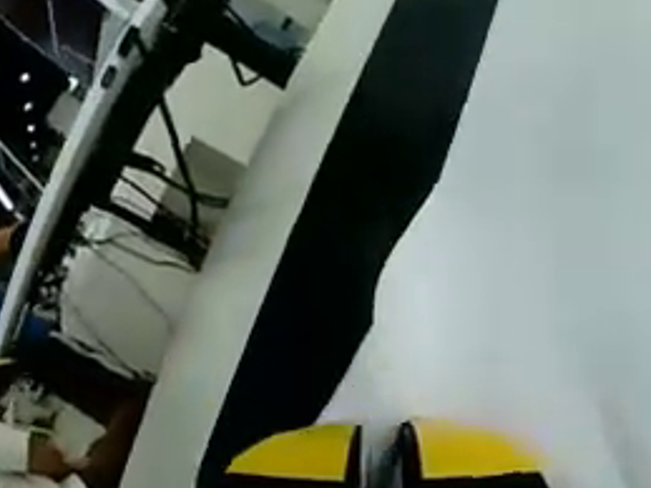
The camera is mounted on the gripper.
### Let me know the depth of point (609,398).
about 0.088 meters

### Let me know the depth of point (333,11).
about 0.453 meters

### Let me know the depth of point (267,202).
about 0.337 meters

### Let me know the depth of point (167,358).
about 0.380 meters

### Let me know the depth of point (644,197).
about 0.100 meters

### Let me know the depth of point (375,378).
about 0.158 meters

